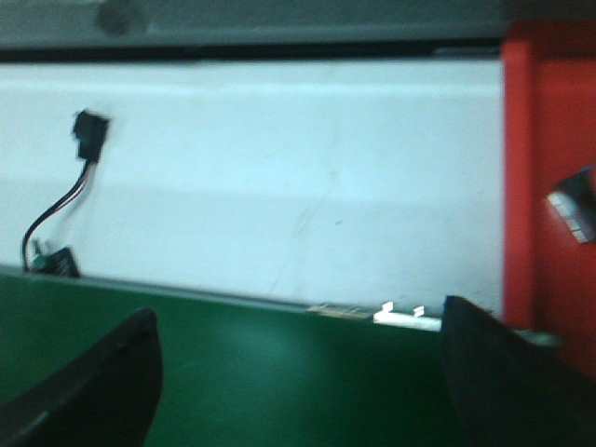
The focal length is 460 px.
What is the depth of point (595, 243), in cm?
25.4
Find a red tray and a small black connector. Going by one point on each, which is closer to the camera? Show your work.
Red tray: pixel (549, 56), depth ≈ 27.6 cm
Small black connector: pixel (89, 129), depth ≈ 34.6 cm
Comparison: 27.6 < 34.6
Closer to the camera: red tray
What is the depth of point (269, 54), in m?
0.337
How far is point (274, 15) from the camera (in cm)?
26.4
